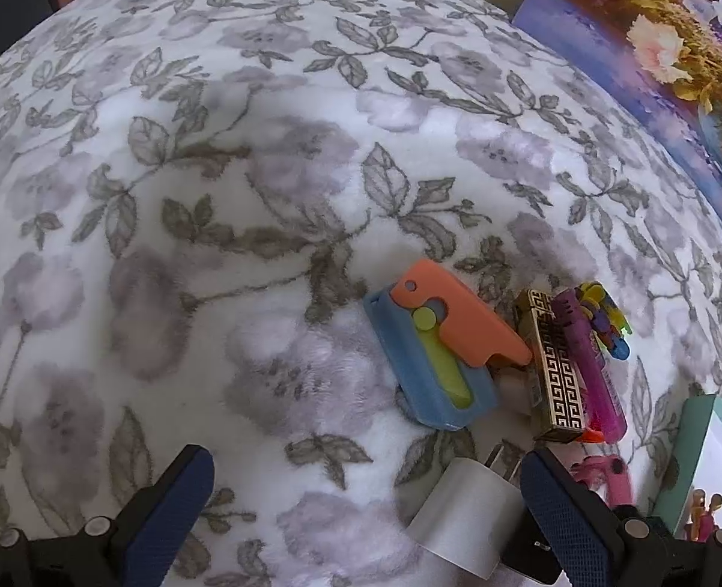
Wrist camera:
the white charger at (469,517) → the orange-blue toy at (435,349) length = 7.1 cm.
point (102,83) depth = 19.6 cm.
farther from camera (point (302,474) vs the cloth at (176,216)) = The cloth at (176,216).
